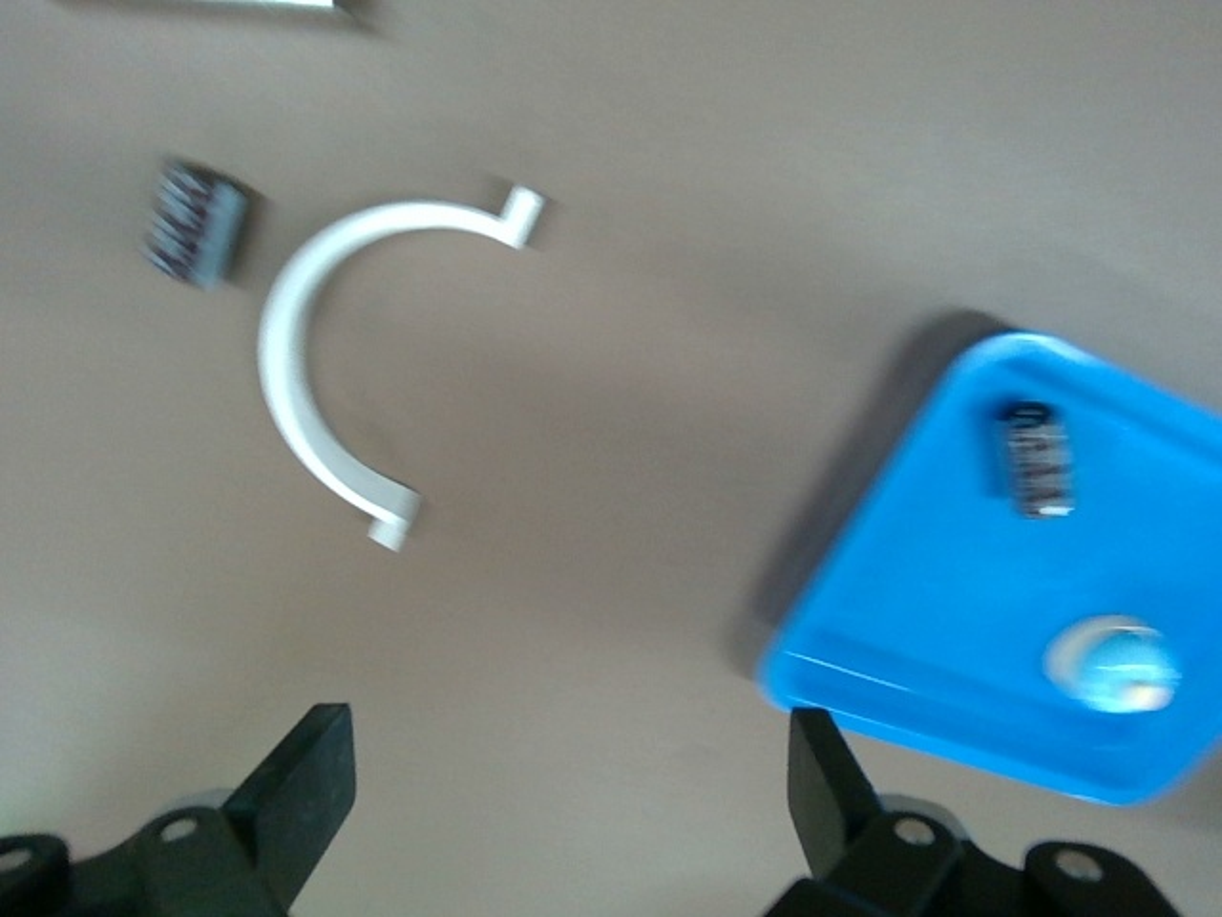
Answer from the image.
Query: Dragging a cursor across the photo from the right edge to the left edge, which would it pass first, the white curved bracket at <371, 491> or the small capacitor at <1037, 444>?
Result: the small capacitor
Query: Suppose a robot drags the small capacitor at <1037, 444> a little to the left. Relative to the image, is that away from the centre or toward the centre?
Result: toward the centre
